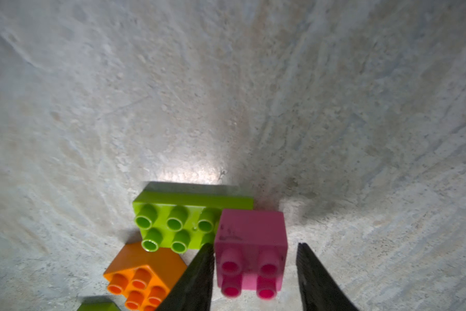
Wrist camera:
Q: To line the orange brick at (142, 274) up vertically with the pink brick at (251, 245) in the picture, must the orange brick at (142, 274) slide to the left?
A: No.
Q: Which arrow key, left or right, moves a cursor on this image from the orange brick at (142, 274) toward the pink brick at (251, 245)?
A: Right.
